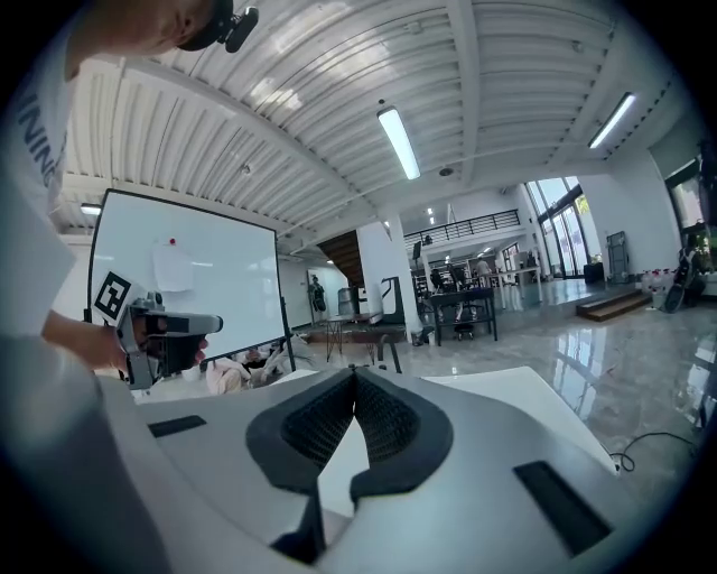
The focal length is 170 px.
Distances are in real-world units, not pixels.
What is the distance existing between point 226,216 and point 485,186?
12.772 ft

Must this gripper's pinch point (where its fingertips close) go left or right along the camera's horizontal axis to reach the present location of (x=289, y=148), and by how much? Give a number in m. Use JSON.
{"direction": "left", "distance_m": 0.719}

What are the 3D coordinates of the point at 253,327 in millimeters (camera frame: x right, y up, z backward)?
(-698, -300, -1032)

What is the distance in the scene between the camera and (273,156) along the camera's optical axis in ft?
5.597

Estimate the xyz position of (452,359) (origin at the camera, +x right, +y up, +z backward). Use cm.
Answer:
(133.3, -105.1, -205.7)

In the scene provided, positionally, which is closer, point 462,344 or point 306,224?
point 462,344

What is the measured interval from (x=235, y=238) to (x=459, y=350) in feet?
9.950

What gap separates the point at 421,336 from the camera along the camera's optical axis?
114.38 inches

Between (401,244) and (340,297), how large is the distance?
8.721ft

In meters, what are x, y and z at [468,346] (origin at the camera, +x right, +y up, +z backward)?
(1.769, -0.992, -2.282)

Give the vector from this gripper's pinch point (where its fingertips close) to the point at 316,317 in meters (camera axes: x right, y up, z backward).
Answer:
(-1.269, -1.037, -5.179)

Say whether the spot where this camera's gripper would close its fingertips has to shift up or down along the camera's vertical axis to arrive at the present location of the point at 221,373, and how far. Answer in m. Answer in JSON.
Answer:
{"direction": "down", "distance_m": 1.010}

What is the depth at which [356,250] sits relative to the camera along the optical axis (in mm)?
4907

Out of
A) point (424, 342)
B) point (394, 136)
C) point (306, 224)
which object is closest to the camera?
point (394, 136)

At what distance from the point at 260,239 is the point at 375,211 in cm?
285.4

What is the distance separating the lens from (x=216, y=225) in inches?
34.57

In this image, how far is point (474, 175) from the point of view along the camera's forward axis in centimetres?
248.5

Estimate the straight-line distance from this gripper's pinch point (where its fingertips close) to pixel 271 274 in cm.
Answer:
133.2

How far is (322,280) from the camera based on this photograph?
5.611 m

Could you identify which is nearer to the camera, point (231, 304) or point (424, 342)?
point (231, 304)

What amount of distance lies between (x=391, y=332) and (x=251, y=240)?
2992mm

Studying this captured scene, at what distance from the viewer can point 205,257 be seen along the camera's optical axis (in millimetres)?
798

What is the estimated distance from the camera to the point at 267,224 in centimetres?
325.5

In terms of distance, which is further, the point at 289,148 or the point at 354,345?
the point at 354,345

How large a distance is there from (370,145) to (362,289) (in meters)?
3.494

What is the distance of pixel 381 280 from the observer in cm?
426.6

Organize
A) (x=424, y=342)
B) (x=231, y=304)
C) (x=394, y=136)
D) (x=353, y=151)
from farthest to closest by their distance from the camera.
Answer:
(x=424, y=342) > (x=353, y=151) > (x=394, y=136) > (x=231, y=304)
